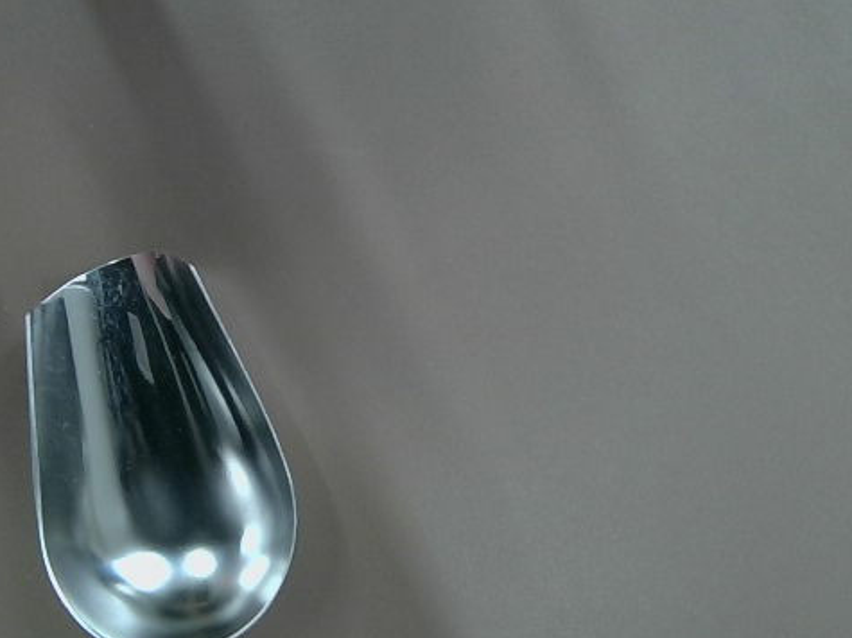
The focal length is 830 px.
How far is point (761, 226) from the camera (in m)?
0.291
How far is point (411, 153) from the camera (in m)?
0.305
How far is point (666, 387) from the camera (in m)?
0.301
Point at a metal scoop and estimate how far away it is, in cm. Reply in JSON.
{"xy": [156, 468], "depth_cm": 30.5}
